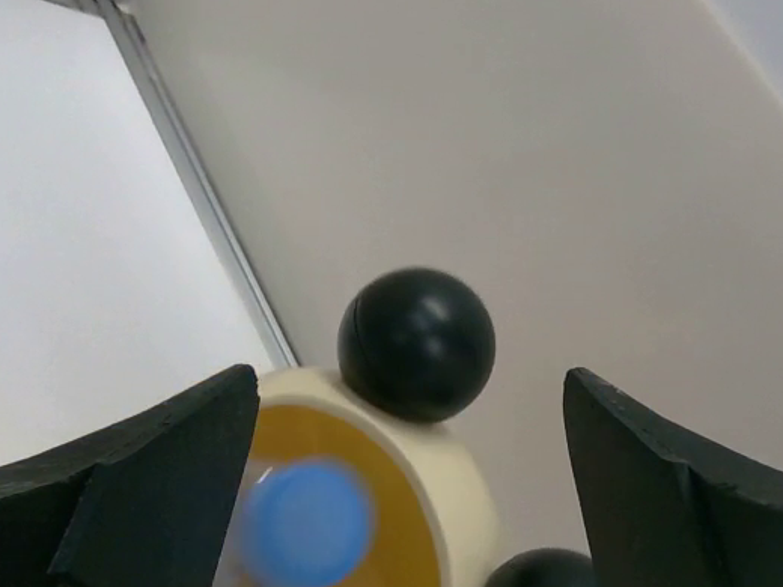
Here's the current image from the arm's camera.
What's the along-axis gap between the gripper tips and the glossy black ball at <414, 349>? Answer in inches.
2.4 inches.

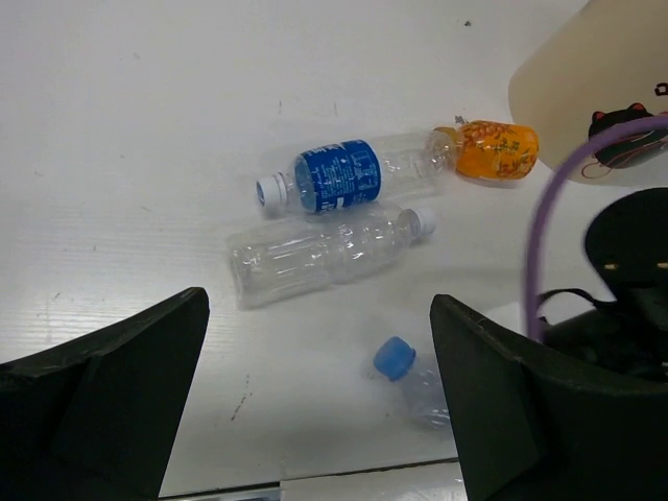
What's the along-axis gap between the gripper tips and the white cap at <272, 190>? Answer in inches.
7.9 inches.

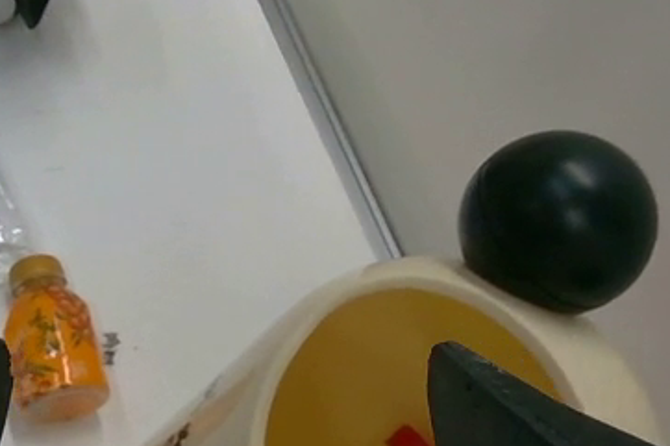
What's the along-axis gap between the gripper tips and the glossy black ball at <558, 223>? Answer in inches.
4.0 inches.

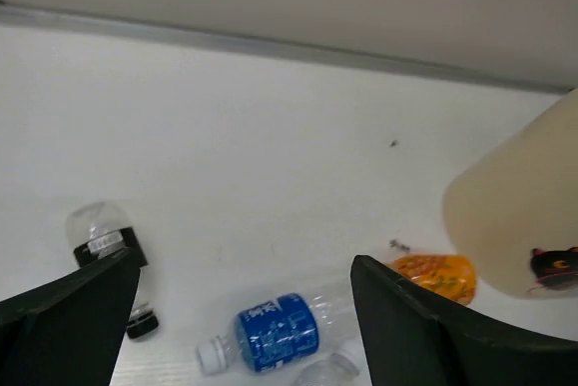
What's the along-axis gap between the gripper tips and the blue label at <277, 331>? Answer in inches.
2.7 inches.

